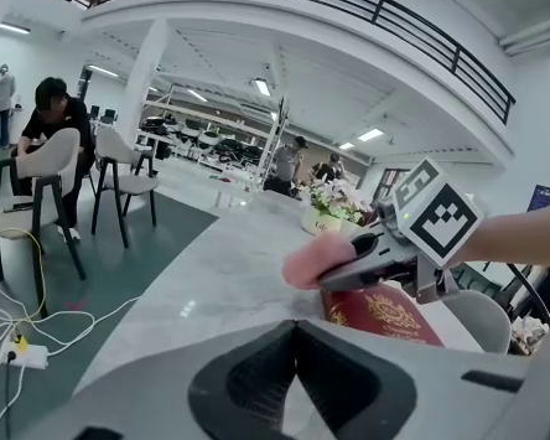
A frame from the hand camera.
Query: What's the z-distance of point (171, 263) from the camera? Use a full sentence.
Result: From where the picture was taken, point (171, 263) is about 240 mm away.
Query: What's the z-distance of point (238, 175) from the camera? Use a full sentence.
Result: From where the picture was taken, point (238, 175) is about 2748 mm away.
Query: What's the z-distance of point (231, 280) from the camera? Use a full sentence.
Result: From where the picture was taken, point (231, 280) is about 254 mm away.
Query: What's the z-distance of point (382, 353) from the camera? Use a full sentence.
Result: From where the picture was taken, point (382, 353) is about 56 mm away.
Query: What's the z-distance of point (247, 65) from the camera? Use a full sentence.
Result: From where the picture was taken, point (247, 65) is about 3180 mm away.
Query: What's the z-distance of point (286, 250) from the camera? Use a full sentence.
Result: From where the picture was taken, point (286, 250) is about 409 mm away.
